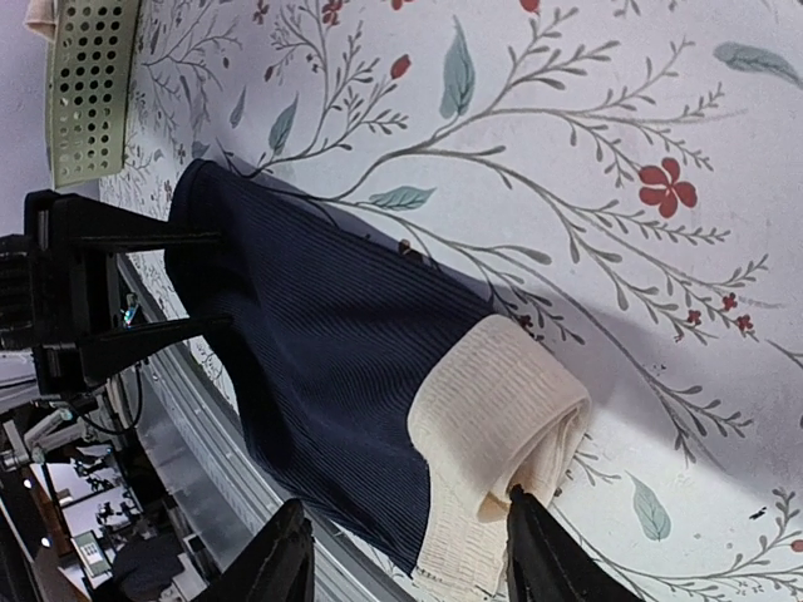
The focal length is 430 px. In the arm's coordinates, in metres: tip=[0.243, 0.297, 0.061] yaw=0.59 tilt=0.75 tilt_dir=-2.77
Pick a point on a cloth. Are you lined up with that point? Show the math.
Cloth: at (355, 344)
Going straight down, the gripper lands at: (450, 483)
Gap right in the picture ≈ -0.060 m
Gap up in the picture ≈ 0.016 m
Picture right, in the arm's axes = (cos(yaw), sin(yaw)) = (cos(0.59), sin(0.59)) = (0.831, 0.556)
Picture up, in the arm's axes = (-sin(yaw), cos(yaw)) = (-0.556, 0.831)
Move = gap right * picture right + gap up * picture up = -0.060 * (0.831, 0.556) + 0.016 * (-0.556, 0.831) = (-0.059, -0.020) m
Goal = tip + move = (0.243, 0.297) + (-0.059, -0.020) = (0.184, 0.277) m
Distance to move = sqrt((-0.059)^2 + (-0.020)^2) = 0.062 m
Lined up (within 0.02 m)? 0.062 >= 0.02, so no
